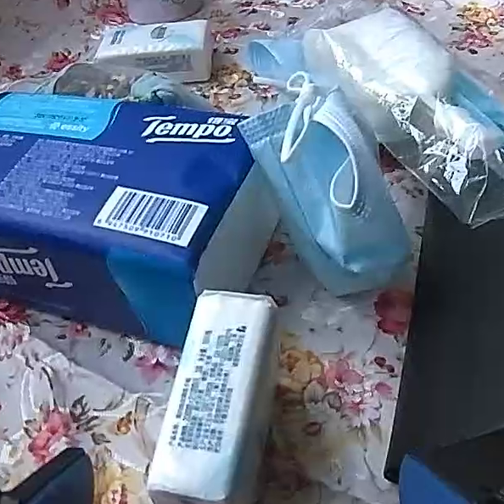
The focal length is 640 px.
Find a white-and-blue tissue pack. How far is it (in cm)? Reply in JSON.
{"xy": [96, 210], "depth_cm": 22.7}
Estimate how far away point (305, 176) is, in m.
0.23
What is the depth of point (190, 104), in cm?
27.7
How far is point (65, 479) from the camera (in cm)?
12.1
